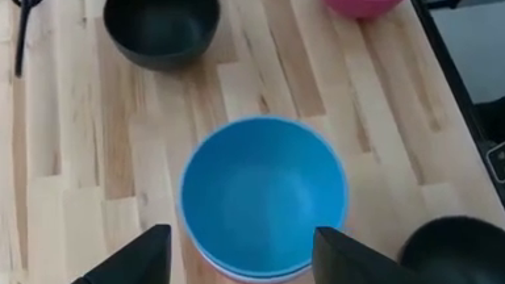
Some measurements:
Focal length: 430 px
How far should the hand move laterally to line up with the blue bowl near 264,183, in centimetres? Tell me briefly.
Maybe 4.4 cm right.

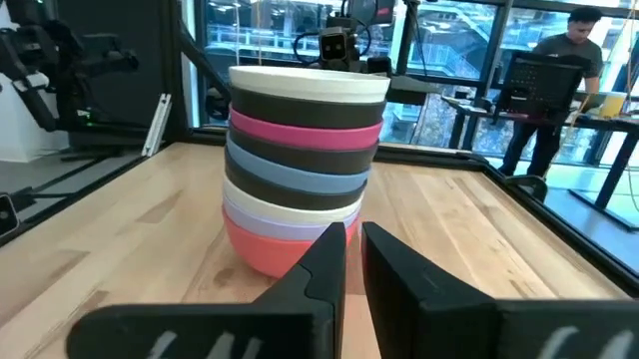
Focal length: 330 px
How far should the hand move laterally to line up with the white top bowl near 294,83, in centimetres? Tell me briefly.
Maybe 3.5 cm left.

